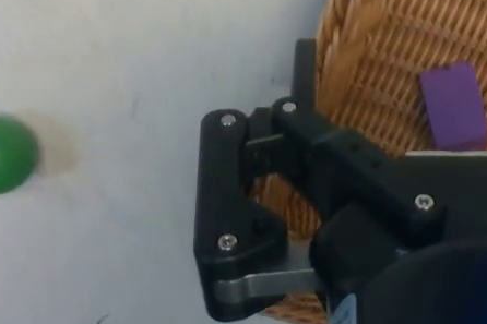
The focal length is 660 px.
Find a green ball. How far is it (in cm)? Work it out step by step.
Location: (11, 141)
Edge pixels: (12, 118), (12, 189)
Size in pixels = 189 − 118 = 71 px
Real size ≈ 4.0 cm
Depth = focal length × real size ÷ size in pixels = 660 × 4.0 ÷ 71 = 37.2 cm
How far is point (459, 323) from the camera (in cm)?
10.6
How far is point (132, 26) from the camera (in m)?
0.365
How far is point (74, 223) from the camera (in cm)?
42.9
